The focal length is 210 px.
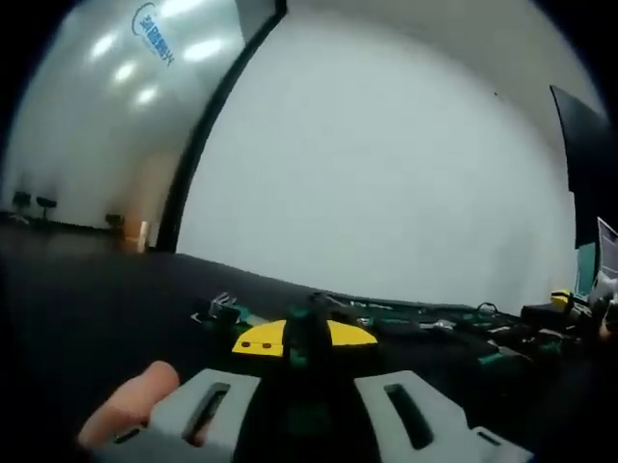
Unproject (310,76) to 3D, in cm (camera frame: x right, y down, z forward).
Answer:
(-1.1, -66.9, 70.0)

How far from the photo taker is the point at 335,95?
0.70m

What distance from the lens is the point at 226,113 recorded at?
0.66 meters

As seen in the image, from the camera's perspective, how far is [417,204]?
68.9cm

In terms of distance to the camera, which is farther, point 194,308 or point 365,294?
point 365,294

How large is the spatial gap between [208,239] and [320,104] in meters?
0.65

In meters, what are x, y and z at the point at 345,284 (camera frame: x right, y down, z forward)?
(0.105, 0.173, 0.651)

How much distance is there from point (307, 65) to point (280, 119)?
35.5 cm

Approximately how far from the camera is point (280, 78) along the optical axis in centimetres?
69.0

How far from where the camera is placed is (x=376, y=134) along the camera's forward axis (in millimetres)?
697

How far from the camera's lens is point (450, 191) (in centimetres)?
70.6

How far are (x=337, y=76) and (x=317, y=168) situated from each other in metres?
0.48

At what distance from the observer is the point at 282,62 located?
69.8 cm

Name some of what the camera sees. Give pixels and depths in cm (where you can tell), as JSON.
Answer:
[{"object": "black table", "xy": [87, 289]}, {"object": "plain white wall", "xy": [386, 174], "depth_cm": 68.8}, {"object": "dark screen", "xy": [584, 145]}]

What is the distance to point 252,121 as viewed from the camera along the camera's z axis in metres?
0.67

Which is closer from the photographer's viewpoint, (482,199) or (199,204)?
(199,204)

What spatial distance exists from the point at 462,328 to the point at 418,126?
2.625ft

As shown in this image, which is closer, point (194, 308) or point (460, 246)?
point (194, 308)
